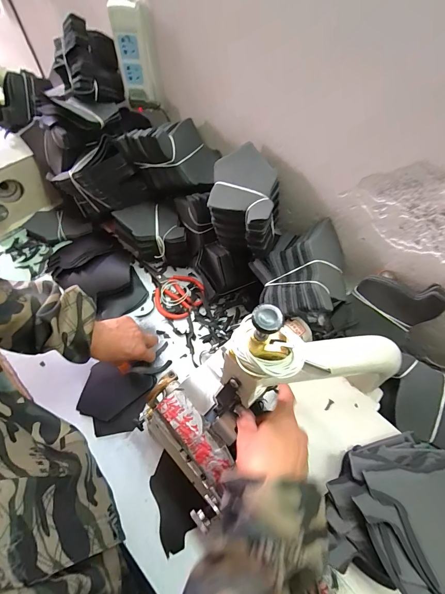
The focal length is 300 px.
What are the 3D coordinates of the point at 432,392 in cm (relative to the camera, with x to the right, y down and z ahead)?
(29.5, 13.4, 41.7)

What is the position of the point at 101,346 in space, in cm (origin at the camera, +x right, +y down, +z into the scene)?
(-18.7, 7.7, 46.1)

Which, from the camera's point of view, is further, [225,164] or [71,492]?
[225,164]

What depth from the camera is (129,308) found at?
62.7 centimetres

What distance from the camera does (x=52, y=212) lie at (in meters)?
0.762

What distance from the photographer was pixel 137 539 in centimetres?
43.7

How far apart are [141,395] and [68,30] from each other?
0.658 meters

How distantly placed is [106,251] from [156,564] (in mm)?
559

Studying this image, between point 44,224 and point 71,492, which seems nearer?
point 71,492

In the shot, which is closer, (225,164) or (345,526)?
(345,526)

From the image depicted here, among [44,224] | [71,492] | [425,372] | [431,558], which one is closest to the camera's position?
[431,558]

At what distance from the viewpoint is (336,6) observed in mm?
503

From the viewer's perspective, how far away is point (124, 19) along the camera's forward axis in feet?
1.668

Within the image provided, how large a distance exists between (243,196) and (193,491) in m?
0.460

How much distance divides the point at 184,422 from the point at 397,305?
1.157 feet

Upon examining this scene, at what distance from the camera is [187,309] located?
0.630 m

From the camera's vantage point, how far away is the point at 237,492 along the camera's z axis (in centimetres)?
25.8

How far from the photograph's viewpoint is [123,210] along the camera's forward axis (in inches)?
24.52

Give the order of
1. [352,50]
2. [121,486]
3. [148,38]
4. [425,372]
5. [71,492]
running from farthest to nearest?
1. [352,50]
2. [148,38]
3. [121,486]
4. [425,372]
5. [71,492]

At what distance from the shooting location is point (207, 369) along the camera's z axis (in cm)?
56.5

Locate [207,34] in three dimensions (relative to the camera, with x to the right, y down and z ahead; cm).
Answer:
(-2.7, -48.7, 55.2)

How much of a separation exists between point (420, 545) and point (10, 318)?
51.3 centimetres

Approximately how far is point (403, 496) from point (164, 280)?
536 mm
